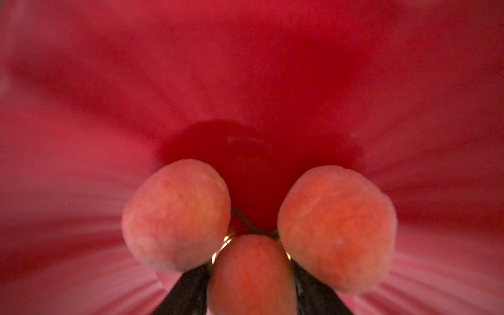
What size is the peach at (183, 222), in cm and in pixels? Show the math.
Real size ≈ 3.7 cm
Edges: (144, 182), (213, 253)
Size in the image = √((213 − 144)² + (253 − 182)²) = 99 px
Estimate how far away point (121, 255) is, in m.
0.101
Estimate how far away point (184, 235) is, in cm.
6.1
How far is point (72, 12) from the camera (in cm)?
3.7
